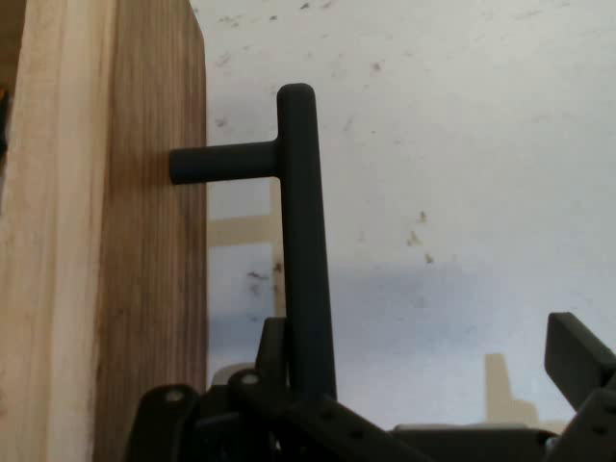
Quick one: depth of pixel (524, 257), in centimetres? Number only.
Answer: 25.5
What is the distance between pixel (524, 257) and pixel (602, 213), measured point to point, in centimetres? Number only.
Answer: 4.0
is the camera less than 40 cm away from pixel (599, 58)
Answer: Yes.
